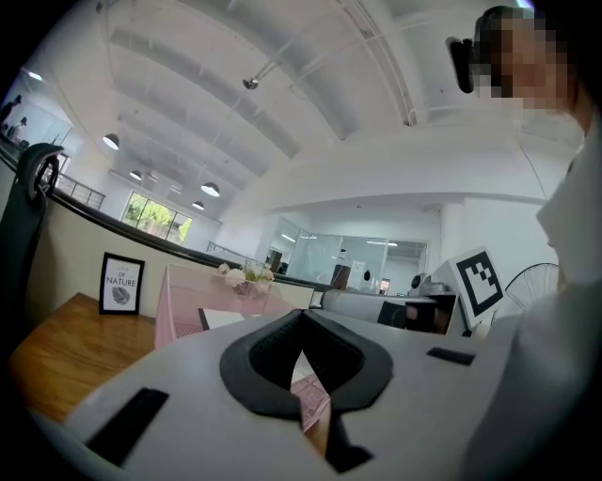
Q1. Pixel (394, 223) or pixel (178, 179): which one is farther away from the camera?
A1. pixel (178, 179)

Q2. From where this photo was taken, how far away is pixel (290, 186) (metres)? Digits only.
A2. 2.82

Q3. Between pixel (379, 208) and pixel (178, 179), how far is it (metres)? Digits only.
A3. 6.73

